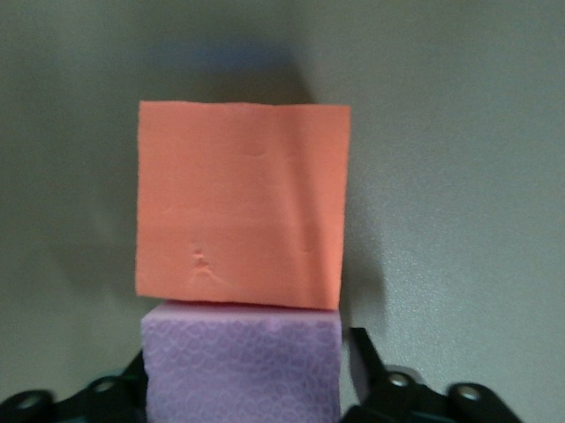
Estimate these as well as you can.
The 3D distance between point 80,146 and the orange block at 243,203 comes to 10.8 cm.
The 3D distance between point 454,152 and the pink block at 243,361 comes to 12.3 cm.
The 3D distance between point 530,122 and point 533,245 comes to 5.5 cm.
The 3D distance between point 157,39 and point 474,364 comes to 20.9 cm.
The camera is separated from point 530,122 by 14.8 cm.
